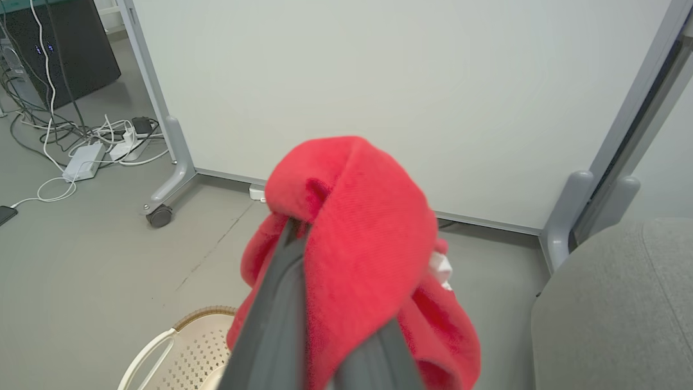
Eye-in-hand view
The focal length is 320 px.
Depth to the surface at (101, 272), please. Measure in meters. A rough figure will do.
Around 0.70 meters
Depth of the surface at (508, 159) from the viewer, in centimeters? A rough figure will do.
Around 64 centimeters
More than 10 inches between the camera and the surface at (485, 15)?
Yes
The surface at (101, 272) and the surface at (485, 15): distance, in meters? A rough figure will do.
Around 0.96 meters
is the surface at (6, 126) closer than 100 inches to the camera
Yes
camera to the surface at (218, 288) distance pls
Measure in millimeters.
Around 680 millimeters
